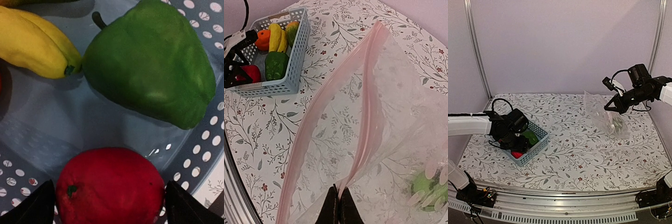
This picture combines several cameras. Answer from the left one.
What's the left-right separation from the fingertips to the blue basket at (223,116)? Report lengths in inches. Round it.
Roughly 4 in right.
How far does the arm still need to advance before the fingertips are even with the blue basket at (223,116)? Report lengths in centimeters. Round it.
3 cm from the fingertips.
